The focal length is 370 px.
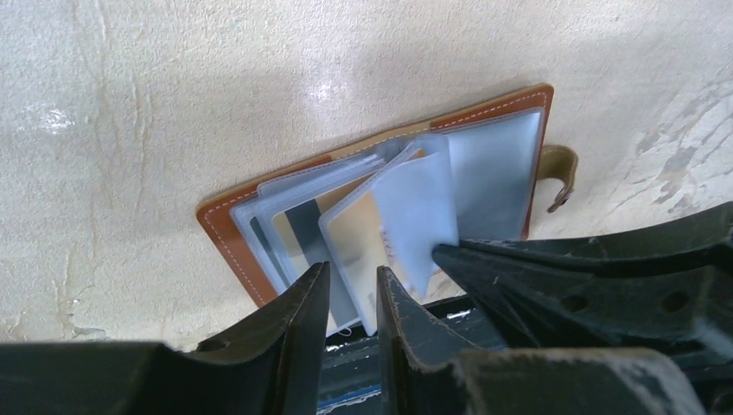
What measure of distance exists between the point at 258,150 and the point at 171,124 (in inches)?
1.21

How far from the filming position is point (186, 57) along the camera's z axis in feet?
0.384

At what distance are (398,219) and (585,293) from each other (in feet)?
0.269

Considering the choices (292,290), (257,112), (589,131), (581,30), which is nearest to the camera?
(292,290)

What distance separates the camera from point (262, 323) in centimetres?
8.5

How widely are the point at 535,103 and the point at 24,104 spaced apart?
0.192m

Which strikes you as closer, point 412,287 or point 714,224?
point 714,224

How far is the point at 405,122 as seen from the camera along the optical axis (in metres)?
0.158

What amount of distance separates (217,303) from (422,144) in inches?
4.91

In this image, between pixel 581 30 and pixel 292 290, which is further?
pixel 581 30

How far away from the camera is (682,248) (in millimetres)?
119

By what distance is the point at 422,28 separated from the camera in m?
0.137

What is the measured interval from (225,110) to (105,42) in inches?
1.48

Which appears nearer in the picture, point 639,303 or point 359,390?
point 639,303

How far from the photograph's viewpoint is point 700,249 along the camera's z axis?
11.3cm

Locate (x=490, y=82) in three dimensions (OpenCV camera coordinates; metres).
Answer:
(0.051, -0.056, 0.161)

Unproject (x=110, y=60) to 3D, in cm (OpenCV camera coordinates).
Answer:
(-7.9, -4.5, 11.1)

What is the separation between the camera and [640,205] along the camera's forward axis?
263 mm

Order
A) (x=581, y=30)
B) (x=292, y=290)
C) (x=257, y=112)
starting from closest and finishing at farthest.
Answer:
(x=292, y=290)
(x=257, y=112)
(x=581, y=30)

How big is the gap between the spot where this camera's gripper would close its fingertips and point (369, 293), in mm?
57

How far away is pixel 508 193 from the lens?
196 mm

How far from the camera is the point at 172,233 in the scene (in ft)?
0.496

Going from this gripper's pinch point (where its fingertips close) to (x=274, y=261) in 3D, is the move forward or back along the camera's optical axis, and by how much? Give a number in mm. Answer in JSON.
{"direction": "forward", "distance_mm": 25}

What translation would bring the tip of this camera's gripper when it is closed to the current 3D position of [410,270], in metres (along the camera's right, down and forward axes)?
(0.028, 0.007, 0.050)

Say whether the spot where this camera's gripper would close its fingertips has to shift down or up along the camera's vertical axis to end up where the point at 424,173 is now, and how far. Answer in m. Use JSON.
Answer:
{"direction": "up", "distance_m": 0.041}

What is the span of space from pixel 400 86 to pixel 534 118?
71 millimetres

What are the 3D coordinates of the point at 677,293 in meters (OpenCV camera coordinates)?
(0.090, 0.025, 0.109)
